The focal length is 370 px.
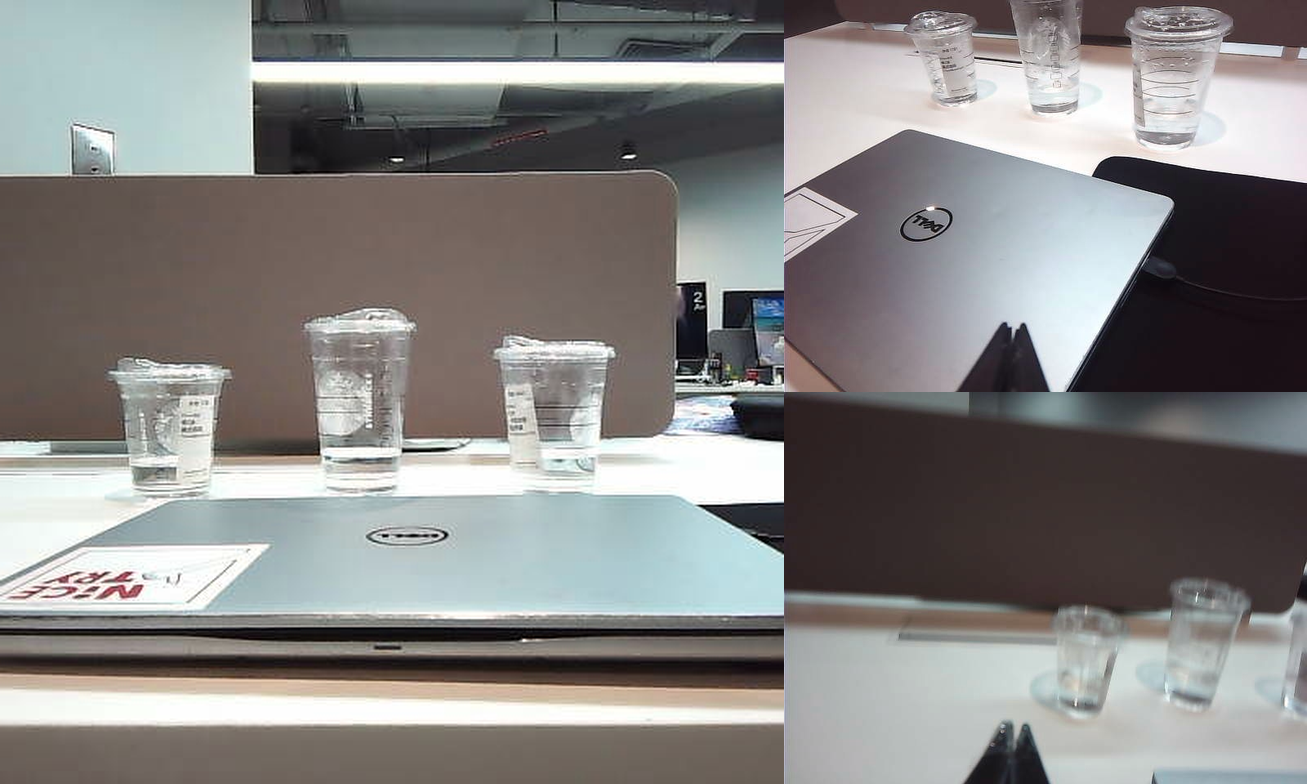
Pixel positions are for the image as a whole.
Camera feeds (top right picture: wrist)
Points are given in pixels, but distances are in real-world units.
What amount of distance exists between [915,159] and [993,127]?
12.7 centimetres

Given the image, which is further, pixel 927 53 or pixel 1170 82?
pixel 927 53

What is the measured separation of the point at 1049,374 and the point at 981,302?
0.209ft

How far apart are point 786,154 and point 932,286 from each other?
0.345 meters

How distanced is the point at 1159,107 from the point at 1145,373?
0.255 m

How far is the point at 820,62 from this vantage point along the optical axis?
78.9 cm

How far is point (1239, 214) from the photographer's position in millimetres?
299

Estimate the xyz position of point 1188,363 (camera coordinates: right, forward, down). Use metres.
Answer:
(0.077, 0.208, 0.094)

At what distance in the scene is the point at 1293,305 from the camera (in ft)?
0.755

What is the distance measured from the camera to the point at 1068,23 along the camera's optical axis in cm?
41.9

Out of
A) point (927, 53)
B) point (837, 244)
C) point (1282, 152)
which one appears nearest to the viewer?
point (837, 244)

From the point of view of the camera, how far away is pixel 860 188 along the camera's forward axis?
1.133 feet

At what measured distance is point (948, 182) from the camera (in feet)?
1.121

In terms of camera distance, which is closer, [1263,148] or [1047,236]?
[1047,236]

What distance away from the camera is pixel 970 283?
0.244 metres

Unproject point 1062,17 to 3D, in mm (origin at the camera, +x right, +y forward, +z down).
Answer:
(13, 410, -196)

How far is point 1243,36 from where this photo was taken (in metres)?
0.598
